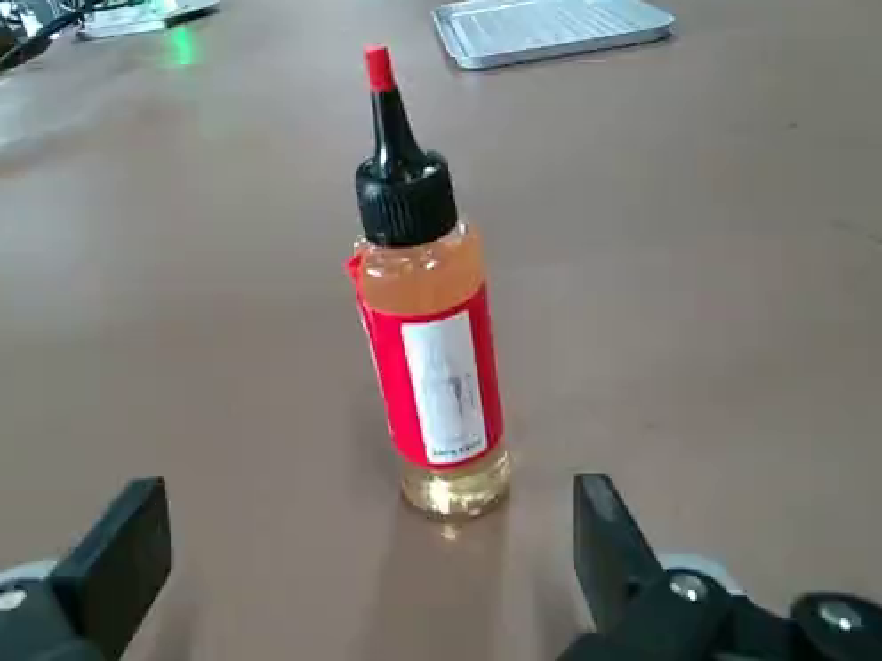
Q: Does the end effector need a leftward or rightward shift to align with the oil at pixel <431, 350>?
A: Right
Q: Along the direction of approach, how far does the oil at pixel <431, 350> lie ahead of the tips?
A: Around 0.012 metres
